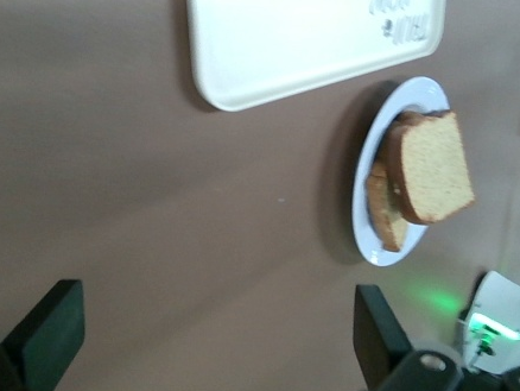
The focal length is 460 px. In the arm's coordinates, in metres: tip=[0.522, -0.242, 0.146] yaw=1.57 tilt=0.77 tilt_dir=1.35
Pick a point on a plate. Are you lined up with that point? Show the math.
Plate: at (376, 245)
Spot straight below the gripper: (53, 197)
Offset right in the picture: about 0.329 m
Offset up in the picture: about -0.143 m
Picture right, in the arm's axes = (cos(yaw), sin(yaw)) = (cos(1.57), sin(1.57)) = (0.001, 1.000)
Picture up, in the arm's axes = (-sin(yaw), cos(yaw)) = (-1.000, 0.001)
Move = offset right * picture right + offset up * picture up = 0.329 * (0.001, 1.000) + (-0.143) * (-1.000, 0.001) = (0.143, 0.329) m
Target = tip + move = (0.522, -0.242) + (0.143, 0.329) = (0.665, 0.087) m
Length of the move = sqrt(0.143^2 + 0.329^2) = 0.359 m
Lined up (within 0.02 m)? 0.359 >= 0.02, so no
